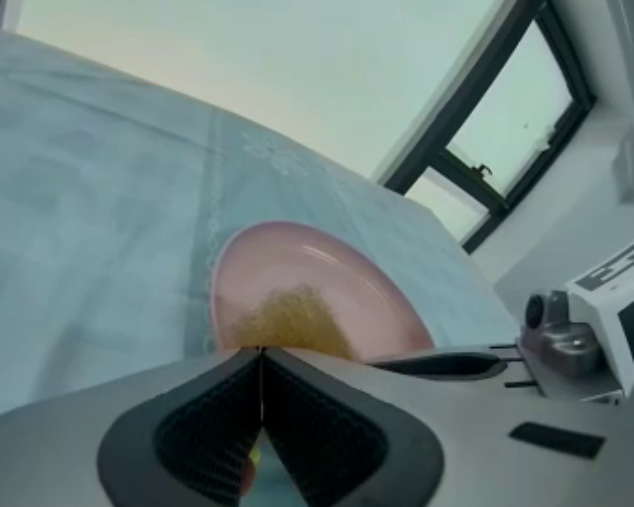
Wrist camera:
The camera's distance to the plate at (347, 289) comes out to 0.342 m.
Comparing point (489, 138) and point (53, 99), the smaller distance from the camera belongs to point (53, 99).
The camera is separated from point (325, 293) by 0.316 m.
